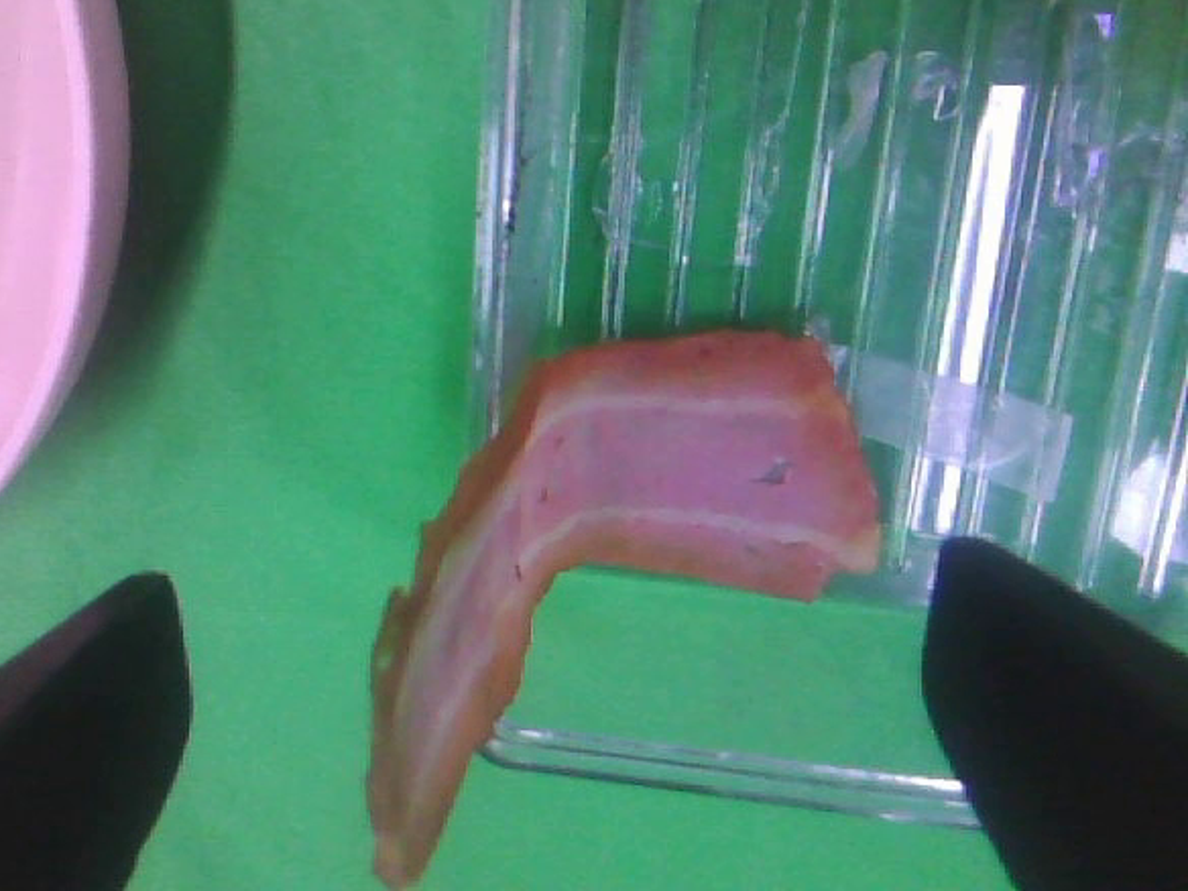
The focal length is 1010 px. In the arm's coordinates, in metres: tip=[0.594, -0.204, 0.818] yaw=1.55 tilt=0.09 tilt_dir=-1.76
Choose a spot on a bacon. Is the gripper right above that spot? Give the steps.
Bacon: at (678, 485)
Spot straight below the gripper: (559, 447)
Gap right in the image ≈ 0.021 m
Gap up in the image ≈ -0.013 m
Image right, in the arm's axes = (cos(yaw), sin(yaw)) = (cos(1.55), sin(1.55)) = (0.021, 1.000)
Image up, in the arm's axes = (-sin(yaw), cos(yaw)) = (-1.000, 0.021)
Move = gap right × image right + gap up × image up = 0.021 × (0.021, 1.000) + (-0.013) × (-1.000, 0.021) = (0.013, 0.021) m
Target = tip + move = (0.594, -0.204) + (0.013, 0.021) = (0.607, -0.183) m
Length of the move = √(0.013² + 0.021²) = 0.025 m
Lined up (within 0.02 m)? 0.025 ≥ 0.02, so no
